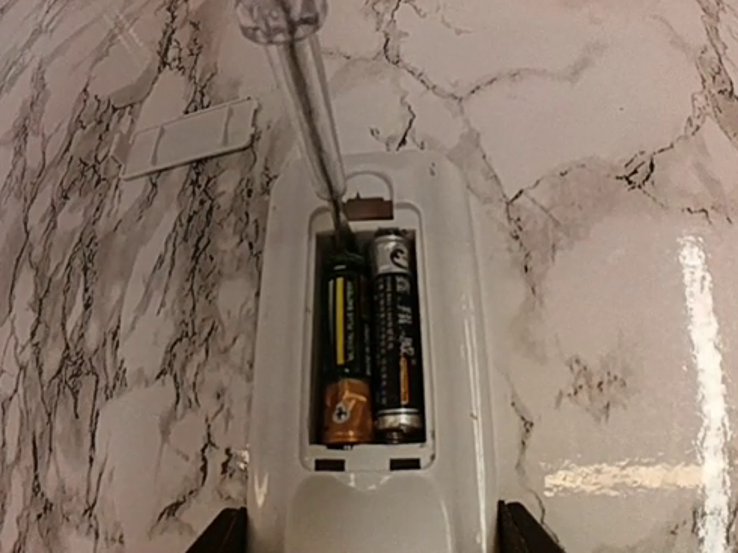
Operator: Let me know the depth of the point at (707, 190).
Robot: About 4.5 in
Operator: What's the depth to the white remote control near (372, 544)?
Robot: About 3.1 in
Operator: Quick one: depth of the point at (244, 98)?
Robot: About 6.8 in
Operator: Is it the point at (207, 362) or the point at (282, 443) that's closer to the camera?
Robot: The point at (282, 443)
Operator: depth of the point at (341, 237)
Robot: About 4.3 in
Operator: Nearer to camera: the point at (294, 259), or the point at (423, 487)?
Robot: The point at (423, 487)
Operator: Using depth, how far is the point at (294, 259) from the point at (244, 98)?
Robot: About 3.6 in
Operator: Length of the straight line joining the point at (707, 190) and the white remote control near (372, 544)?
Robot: About 4.7 in
